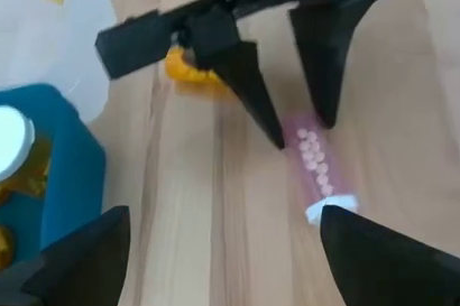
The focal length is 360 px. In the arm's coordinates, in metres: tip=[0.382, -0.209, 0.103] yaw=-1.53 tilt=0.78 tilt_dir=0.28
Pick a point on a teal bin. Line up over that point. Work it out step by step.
Teal bin: pixel (51, 211)
Where the gripper would land: (256, 267)
Gap right in the picture ≈ -0.098 m
Gap up in the picture ≈ 0.023 m
Picture right, in the arm's axes = (cos(yaw), sin(yaw)) = (cos(-1.53), sin(-1.53)) = (0.041, -0.999)
Picture up, in the arm's axes = (-sin(yaw), cos(yaw)) = (0.999, 0.041)
Move = gap right · picture right + gap up · picture up = -0.098 · (0.041, -0.999) + 0.023 · (0.999, 0.041) = (0.019, 0.099) m
Target = tip + move = (0.382, -0.209) + (0.019, 0.099) = (0.401, -0.110) m
Distance to move = √(0.019² + 0.099²) = 0.101 m
Lined up before moving (within 0.02 m)? 0.101 ≥ 0.02, so no
